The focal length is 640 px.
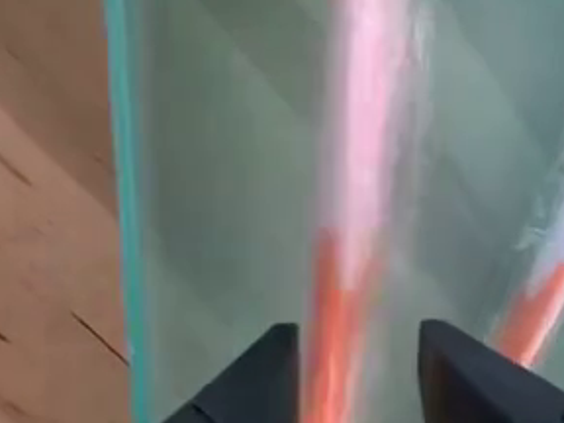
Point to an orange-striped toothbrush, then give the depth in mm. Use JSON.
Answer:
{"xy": [355, 177], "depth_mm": 144}

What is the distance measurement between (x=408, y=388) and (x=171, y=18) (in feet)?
0.333

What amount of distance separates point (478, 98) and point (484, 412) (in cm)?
9.1

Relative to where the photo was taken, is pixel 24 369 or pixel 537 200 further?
pixel 537 200

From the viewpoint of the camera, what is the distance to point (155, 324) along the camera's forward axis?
0.455ft

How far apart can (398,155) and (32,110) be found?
3.07 inches

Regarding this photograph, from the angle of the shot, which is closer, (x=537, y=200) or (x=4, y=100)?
(x=4, y=100)

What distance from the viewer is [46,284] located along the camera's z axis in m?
0.131

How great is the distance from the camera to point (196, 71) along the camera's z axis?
0.440ft

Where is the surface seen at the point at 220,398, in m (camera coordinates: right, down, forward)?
(-0.007, 0.022, 0.074)

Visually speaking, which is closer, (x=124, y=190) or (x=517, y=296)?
(x=124, y=190)

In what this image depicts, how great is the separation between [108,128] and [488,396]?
0.091 metres

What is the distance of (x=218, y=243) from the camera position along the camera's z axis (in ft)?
0.462

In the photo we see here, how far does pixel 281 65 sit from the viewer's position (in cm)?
13.9

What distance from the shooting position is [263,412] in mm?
71

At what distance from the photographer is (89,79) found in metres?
0.128

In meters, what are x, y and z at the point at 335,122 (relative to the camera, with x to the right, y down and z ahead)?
(0.012, -0.020, 0.143)

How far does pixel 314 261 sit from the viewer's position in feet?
0.481
